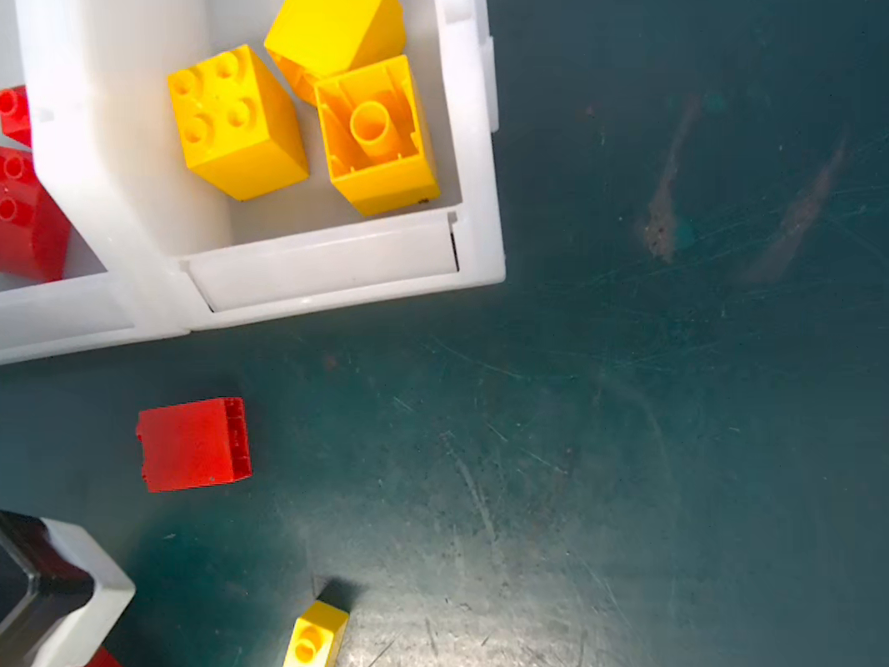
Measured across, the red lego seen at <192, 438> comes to 0.041 metres.
